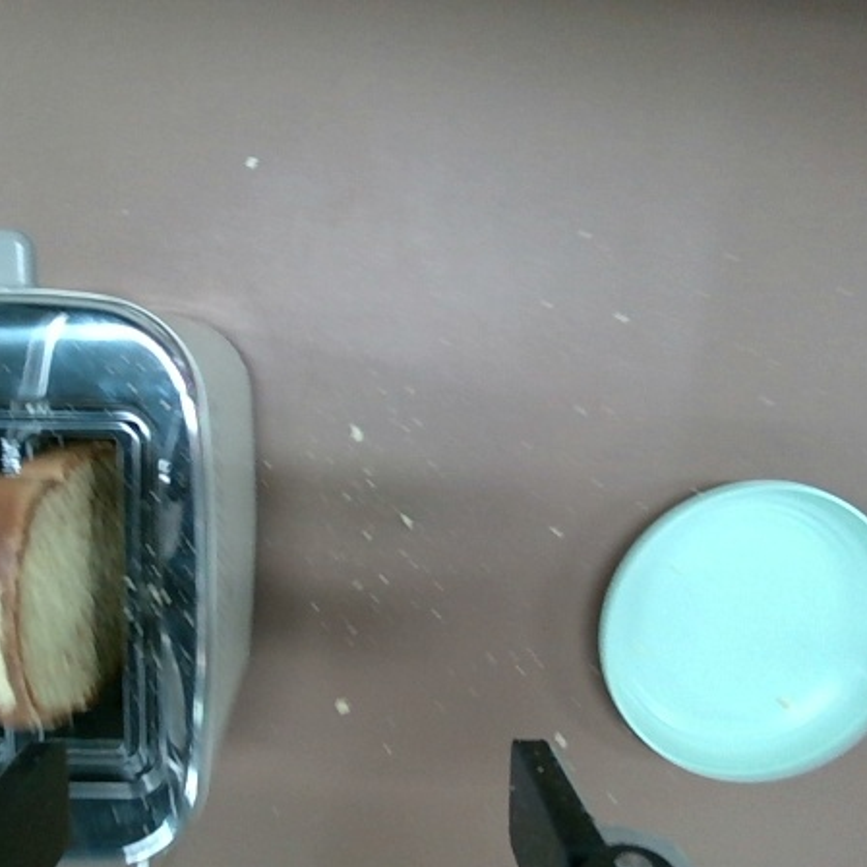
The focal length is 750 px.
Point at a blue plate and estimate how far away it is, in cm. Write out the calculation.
Pixel: (761, 620)
Edge pixels: (758, 482), (758, 778)
Size in the image = 778 − 482 = 296 px
Actual size ≈ 20.1 cm
Depth = focal length × actual size ÷ size in the image = 750 × 20.1 ÷ 296 = 50.9 cm
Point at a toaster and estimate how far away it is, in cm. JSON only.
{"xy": [4, 368], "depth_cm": 29.2}
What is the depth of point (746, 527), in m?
0.481
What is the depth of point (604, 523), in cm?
48.8
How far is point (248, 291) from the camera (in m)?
0.466
